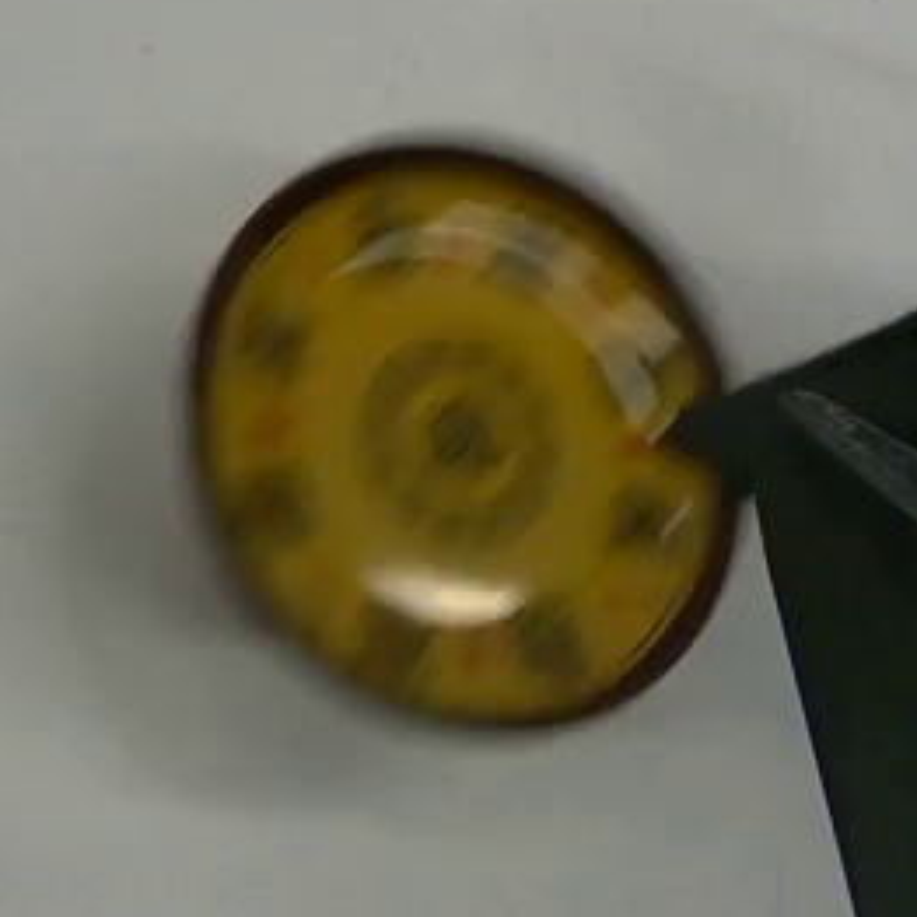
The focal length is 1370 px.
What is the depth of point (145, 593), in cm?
38.2
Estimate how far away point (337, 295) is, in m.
0.340
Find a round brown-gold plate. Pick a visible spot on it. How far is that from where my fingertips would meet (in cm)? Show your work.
Where the fingertips would meet: at (340, 424), depth ≈ 14.9 cm
Round brown-gold plate: at (442, 358), depth ≈ 34.4 cm
Forward = object depth - fingertip depth = 34.4 - 14.9 = 19.5 cm
Right of the fingertips ≈ 1.8 cm
Down from the fingertips ≈ 0.5 cm
Straight-line distance = sqrt(forward^2 + right^2 + down^2) = sqrt(19.5^2 + 1.8^2 + 0.5^2) = 19.6 cm
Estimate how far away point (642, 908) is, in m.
0.397
